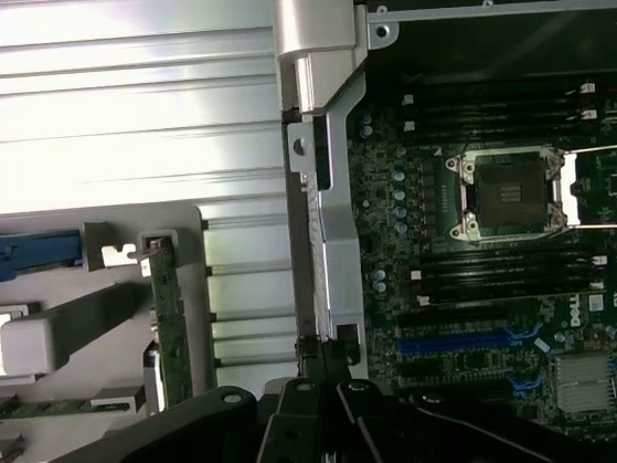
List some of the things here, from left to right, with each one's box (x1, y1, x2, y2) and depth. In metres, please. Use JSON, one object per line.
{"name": "green circuit board", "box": [148, 238, 192, 407], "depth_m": 0.306}
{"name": "silver heatsink", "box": [555, 355, 615, 413], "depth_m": 0.347}

